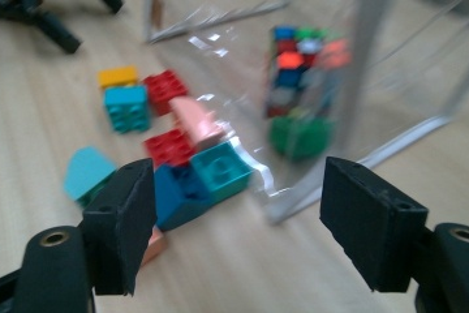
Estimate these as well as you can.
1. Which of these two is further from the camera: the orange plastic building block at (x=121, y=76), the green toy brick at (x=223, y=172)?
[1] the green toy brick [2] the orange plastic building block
[2] the orange plastic building block
